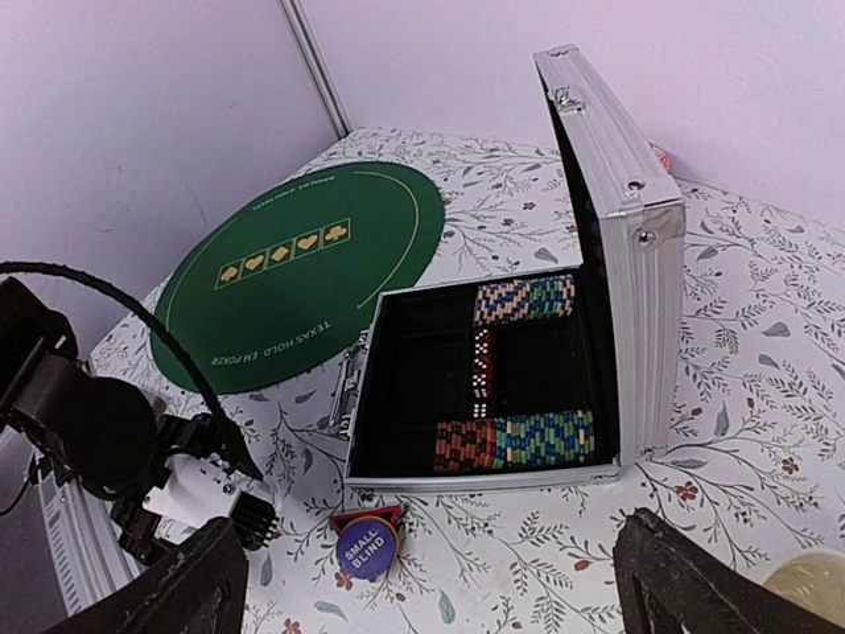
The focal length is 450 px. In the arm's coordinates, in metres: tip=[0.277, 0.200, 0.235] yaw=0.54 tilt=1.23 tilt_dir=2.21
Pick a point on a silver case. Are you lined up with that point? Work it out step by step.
Silver case: at (638, 201)
Going straight down, the gripper lands at: (522, 621)
Error right in the image ~ 0.077 m
Error up in the image ~ 0.091 m
Image right, in the arm's axes = (cos(yaw), sin(yaw)) = (cos(0.54), sin(0.54)) = (0.858, 0.514)
Image up, in the arm's axes = (-sin(yaw), cos(yaw)) = (-0.514, 0.858)
Move = error right * image right + error up * image up = 0.077 * (0.858, 0.514) + 0.091 * (-0.514, 0.858) = (0.019, 0.118) m
New position = tip + move = (0.277, 0.200) + (0.019, 0.118) = (0.296, 0.318) m
Distance to move = sqrt(0.019**2 + 0.118**2) = 0.120 m
Lined up (within 0.02 m)? 0.120 >= 0.02, so no
